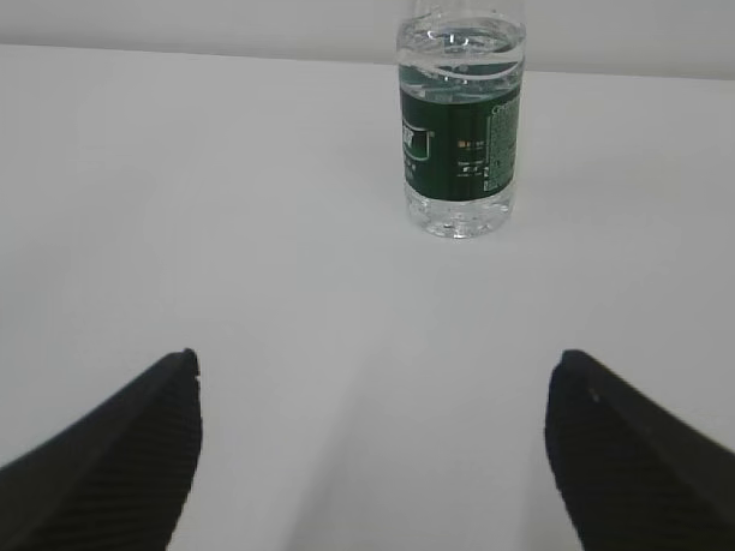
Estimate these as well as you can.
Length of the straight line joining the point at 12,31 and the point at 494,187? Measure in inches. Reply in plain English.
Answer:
Straight-line distance, the point at 12,31 to the point at 494,187: 23.7 inches.
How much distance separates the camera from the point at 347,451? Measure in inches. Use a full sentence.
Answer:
The camera is separated from the point at 347,451 by 8.9 inches.
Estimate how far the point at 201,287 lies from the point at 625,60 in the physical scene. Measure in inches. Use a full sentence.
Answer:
The direct distance between the point at 625,60 and the point at 201,287 works out to 15.2 inches.
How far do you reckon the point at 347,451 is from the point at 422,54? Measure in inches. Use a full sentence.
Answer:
The real-world distance between the point at 347,451 and the point at 422,54 is approximately 6.8 inches.
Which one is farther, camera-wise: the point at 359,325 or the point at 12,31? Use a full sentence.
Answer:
Out of the point at 359,325 and the point at 12,31, the one further from the camera is the point at 12,31.
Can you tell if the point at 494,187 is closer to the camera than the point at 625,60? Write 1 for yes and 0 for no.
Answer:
1
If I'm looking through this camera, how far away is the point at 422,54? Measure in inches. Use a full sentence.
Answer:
From where the picture was taken, the point at 422,54 is about 10.3 inches away.
